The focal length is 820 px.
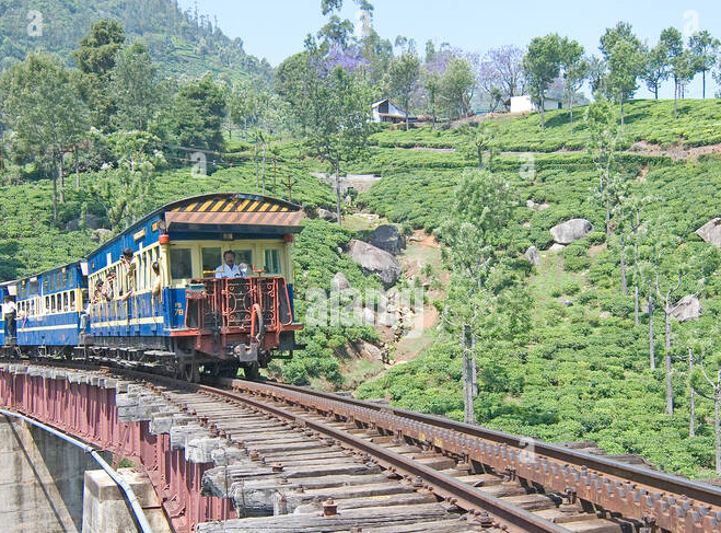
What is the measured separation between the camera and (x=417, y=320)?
4666 centimetres

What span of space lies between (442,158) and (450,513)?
250 feet

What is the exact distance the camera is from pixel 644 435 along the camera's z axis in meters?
26.7

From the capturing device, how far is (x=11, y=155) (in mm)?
75137

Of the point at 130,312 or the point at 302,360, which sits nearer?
the point at 130,312

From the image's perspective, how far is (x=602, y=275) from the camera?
47277 mm

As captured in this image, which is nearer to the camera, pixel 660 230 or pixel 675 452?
pixel 675 452

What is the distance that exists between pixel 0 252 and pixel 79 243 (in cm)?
476

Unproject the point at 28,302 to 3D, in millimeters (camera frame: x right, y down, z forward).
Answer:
(-10491, 1173, 26009)

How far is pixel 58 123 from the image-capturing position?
192ft

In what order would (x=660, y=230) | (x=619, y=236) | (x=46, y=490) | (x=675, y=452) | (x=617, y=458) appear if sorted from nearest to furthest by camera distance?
1. (x=617, y=458)
2. (x=46, y=490)
3. (x=675, y=452)
4. (x=660, y=230)
5. (x=619, y=236)

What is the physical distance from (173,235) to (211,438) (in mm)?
8141

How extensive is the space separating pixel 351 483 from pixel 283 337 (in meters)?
9.63

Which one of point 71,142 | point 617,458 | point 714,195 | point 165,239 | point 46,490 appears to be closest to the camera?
point 617,458

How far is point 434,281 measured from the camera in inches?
1977

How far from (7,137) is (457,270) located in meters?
63.6

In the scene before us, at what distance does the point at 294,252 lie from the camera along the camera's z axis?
48363 millimetres

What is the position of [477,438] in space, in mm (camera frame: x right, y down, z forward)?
(1366, 2003, 9380)

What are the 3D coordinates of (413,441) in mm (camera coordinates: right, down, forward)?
(654, 2178, 10008)

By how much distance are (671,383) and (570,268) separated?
845 inches

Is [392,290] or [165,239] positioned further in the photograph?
[392,290]

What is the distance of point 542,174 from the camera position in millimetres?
69311

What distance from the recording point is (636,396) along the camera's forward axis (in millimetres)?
30911
